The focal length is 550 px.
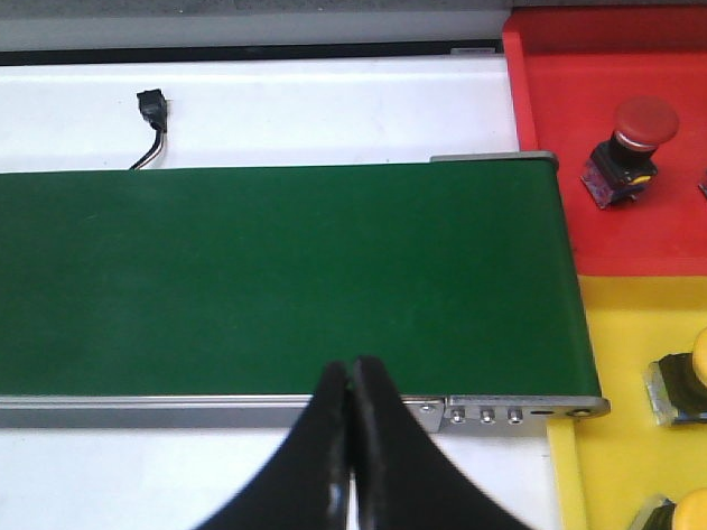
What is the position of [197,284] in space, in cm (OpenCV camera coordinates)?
(-9.0, 1.1, 31.8)

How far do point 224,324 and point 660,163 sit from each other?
33.7 cm

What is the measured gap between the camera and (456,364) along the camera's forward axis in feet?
0.939

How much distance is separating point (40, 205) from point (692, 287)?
0.412 metres

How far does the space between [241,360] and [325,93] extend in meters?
0.272

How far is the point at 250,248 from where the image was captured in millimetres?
327

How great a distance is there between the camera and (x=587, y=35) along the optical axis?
455 millimetres

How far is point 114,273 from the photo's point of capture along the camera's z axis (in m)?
0.325

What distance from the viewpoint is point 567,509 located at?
0.295 m

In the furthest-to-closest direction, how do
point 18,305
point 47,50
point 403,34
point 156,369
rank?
point 47,50
point 403,34
point 18,305
point 156,369

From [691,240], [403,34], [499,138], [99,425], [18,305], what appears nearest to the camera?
[18,305]

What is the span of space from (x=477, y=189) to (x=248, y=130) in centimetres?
21.8

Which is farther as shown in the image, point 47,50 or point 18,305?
point 47,50

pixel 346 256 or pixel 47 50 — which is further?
pixel 47 50

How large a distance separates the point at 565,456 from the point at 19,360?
0.984ft

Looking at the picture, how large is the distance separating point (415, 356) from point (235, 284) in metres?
0.110

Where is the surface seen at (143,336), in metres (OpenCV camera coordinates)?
(-0.115, 0.039, 0.305)

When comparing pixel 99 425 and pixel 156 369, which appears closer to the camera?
pixel 156 369

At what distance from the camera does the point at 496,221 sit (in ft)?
1.066

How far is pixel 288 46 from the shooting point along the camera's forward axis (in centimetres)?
50.2

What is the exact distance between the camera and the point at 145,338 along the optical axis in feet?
0.998

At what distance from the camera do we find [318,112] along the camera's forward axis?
18.38 inches

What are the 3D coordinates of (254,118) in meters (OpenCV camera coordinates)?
(-0.084, -0.125, 0.468)
